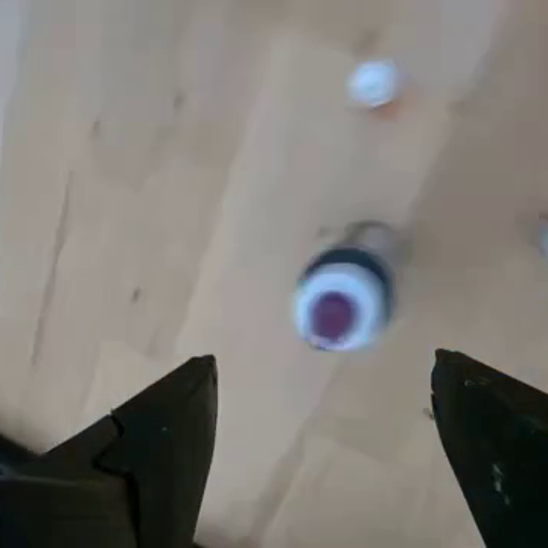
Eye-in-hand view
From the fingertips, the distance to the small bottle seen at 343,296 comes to 6 centimeters.
